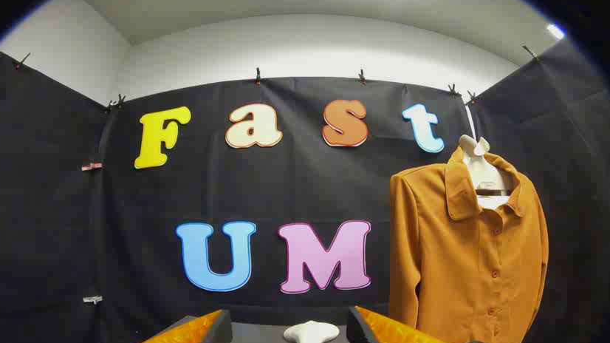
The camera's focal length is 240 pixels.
Input: What's the camera's distance to pixel (338, 34)? Reply in plain English.
Output: The camera is 124.6 cm from pixel (338, 34).
Input: Which is at less depth: pixel (140, 58) or pixel (353, 151)? Reply in plain English.
Output: Pixel (353, 151) sits closer.
Input: Is pixel (393, 242) less than 29 cm from the camera? Reply YES or NO.
Output: NO.
Input: Distance, pixel (305, 236) to pixel (393, 242)? Reply in plain English.
Output: About 53.0 cm.
Input: Pixel (154, 310): more than 48 cm from the lens or not? Reply YES or NO.
Output: YES.
Input: So how far away from us is pixel (305, 236) in this picture? Reply in plain English.
Output: Somewhere near 89.0 cm.
Input: From the camera, how far is pixel (159, 188)? Reply in plain English.
Output: I'd estimate 90.9 cm.
